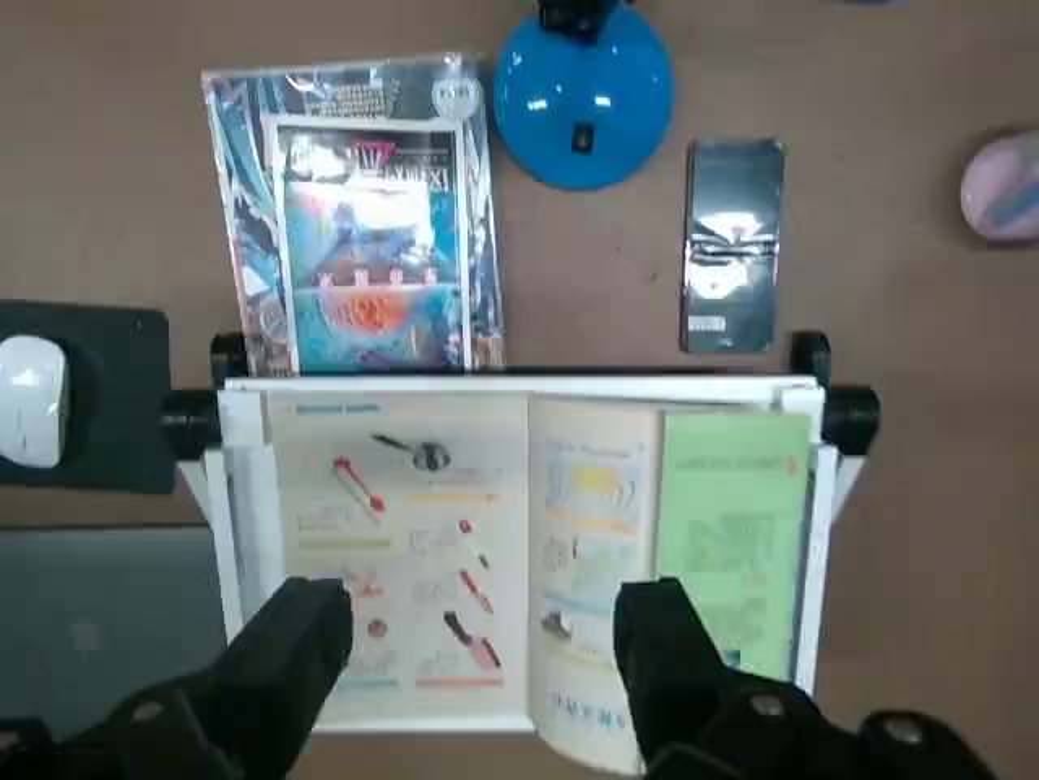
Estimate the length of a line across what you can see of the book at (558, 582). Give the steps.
True span ~ 33.4 cm
Edges: (285, 564), (797, 598)
Span in the image = sqrt((797 - 285)**2 + (598 - 564)**2) = 513 px
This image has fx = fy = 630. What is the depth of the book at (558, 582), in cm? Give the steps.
Depth = focal length * true span / span in the image = 630 * 33.4 / 513 = 41.0 cm
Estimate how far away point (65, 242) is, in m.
0.508
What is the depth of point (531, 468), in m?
0.410
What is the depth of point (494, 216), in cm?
50.5
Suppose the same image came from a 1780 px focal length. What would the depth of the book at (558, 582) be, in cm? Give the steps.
Depth = focal length * true span / span in the image = 1780 * 33.4 / 513 = 115.9 cm
